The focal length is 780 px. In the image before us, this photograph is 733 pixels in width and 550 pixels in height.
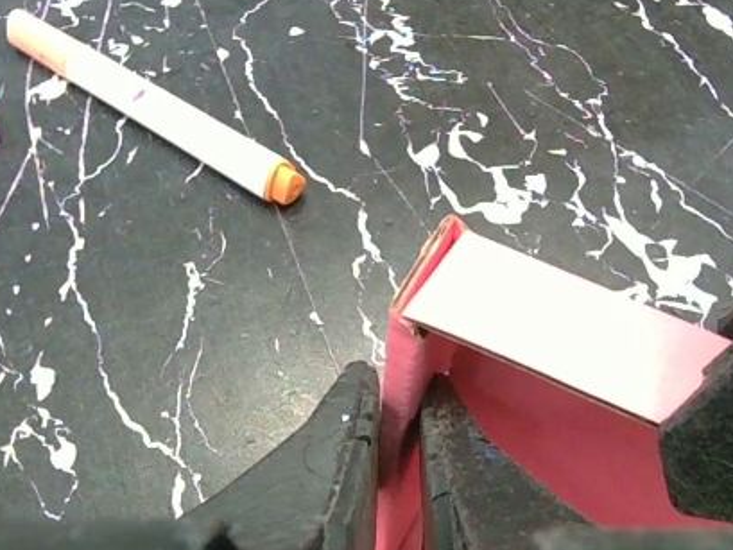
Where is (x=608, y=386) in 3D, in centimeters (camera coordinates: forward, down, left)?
(10.1, 1.5, -3.2)

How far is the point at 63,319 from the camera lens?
206mm

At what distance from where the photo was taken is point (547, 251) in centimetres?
21.6

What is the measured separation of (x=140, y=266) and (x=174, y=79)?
76 millimetres

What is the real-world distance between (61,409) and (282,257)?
0.068 m

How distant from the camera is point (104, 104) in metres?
0.254

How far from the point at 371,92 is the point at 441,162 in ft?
0.124

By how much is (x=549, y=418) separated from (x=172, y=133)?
5.94 inches

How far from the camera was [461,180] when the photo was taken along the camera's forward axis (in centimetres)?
23.2

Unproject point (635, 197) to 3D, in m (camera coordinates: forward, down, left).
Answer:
(0.227, -0.023, -0.080)

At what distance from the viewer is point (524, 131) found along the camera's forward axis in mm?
243

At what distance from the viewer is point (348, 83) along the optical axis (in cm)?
25.8

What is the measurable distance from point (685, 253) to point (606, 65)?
0.081 m

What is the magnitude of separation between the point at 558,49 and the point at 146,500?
7.70 inches

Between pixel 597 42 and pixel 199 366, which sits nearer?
pixel 199 366

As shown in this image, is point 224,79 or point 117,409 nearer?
point 117,409

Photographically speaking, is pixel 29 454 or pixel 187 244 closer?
pixel 29 454

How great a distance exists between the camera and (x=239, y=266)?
21.5 centimetres

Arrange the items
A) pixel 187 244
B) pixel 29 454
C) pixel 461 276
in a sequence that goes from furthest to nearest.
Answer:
pixel 187 244 → pixel 29 454 → pixel 461 276

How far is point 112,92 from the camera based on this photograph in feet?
0.811

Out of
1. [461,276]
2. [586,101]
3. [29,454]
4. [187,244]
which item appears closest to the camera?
[461,276]

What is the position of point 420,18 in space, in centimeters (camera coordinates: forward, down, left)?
(27.7, -9.1, -1.9)

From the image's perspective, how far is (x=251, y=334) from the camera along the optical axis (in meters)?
0.203
